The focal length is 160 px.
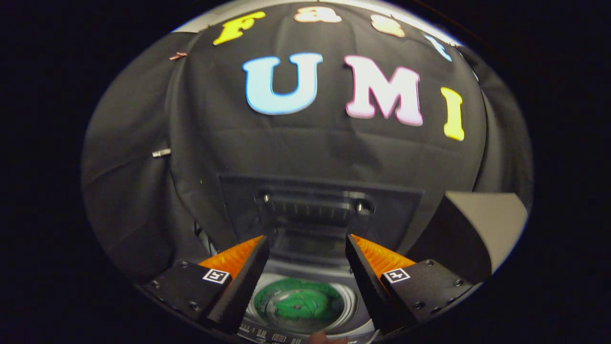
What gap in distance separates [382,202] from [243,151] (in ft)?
1.91

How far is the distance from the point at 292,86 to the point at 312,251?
62.1 cm

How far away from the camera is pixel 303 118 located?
0.55 metres

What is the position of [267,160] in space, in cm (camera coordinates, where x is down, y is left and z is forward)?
(-8.7, 17.2, 62.6)

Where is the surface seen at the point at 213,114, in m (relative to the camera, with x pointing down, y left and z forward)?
(-0.333, 0.434, 0.552)

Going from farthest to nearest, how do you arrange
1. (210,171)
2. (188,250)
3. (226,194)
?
1. (188,250)
2. (210,171)
3. (226,194)

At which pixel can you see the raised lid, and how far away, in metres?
(320,208), 0.244 metres

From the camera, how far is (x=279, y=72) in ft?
1.57

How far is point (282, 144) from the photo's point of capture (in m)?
0.60

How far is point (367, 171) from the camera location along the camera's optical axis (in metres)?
0.61

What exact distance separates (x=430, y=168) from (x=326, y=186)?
2.125 feet

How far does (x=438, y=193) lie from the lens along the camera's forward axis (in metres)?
0.61

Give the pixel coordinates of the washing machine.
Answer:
(305, 267)

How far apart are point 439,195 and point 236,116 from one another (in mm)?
1079

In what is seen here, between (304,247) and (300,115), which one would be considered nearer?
(304,247)

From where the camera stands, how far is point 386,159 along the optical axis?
0.59m

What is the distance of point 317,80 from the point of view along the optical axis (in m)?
0.49

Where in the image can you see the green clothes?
[305,305]

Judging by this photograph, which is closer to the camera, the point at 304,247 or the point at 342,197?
the point at 342,197

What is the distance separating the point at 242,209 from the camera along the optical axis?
0.920 ft
